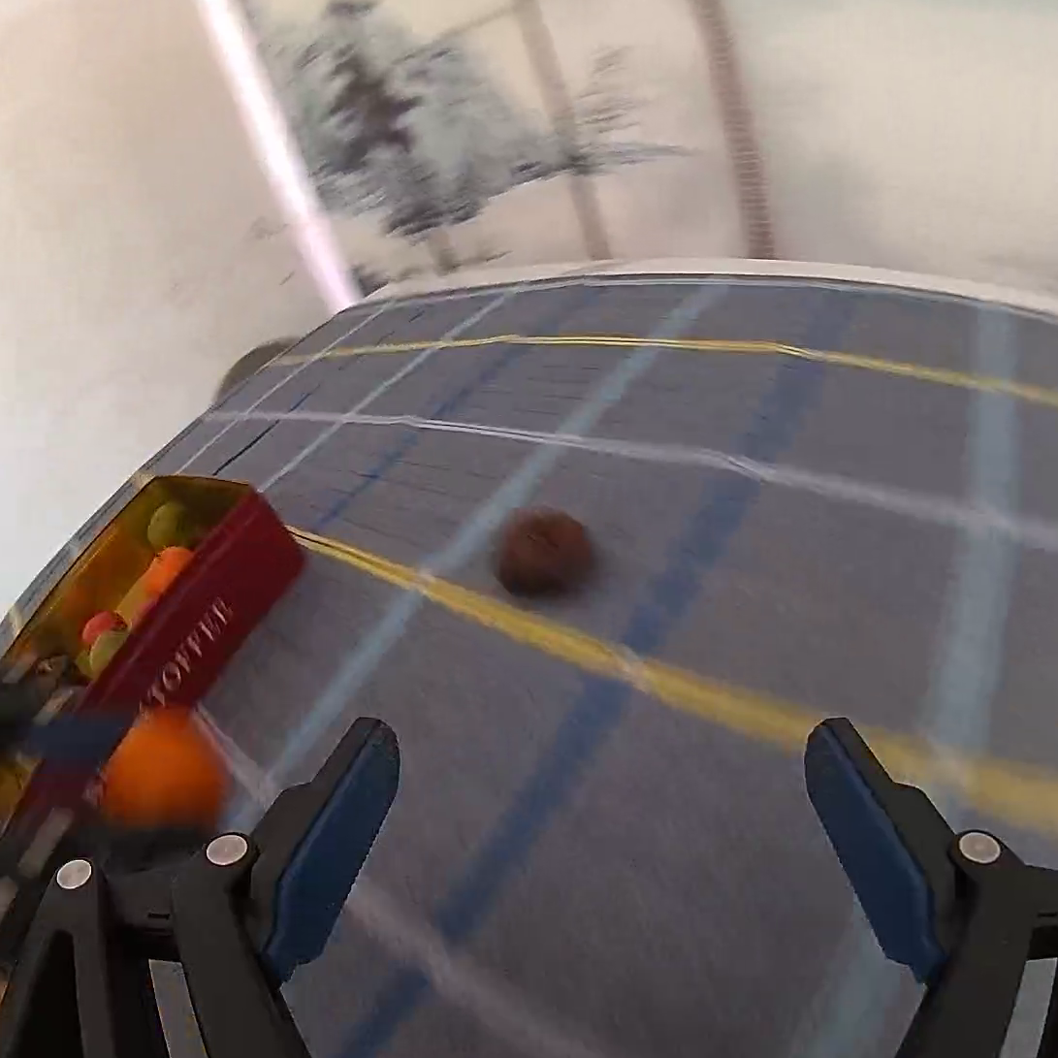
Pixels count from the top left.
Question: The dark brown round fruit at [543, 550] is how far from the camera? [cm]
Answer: 22.0

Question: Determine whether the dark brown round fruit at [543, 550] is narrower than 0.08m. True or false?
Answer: True.

